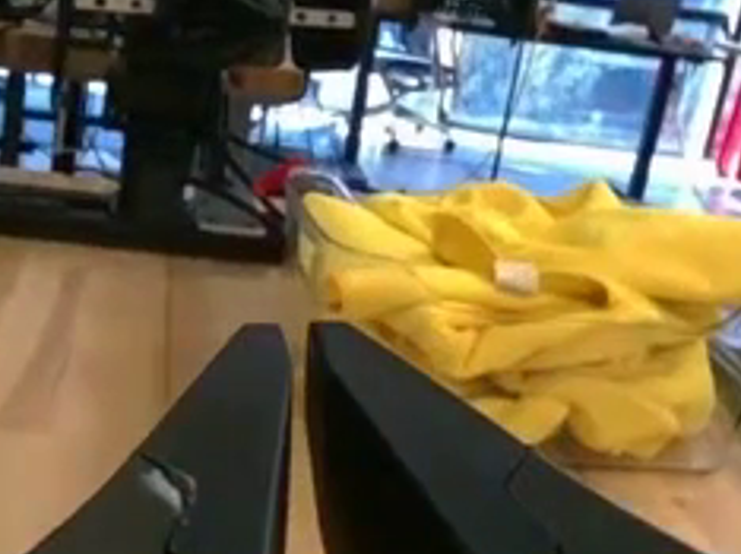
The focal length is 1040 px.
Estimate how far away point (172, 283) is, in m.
0.71
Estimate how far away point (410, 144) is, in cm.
465.7
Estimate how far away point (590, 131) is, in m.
4.71
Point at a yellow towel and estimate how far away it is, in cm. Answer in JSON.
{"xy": [549, 299], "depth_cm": 51.2}
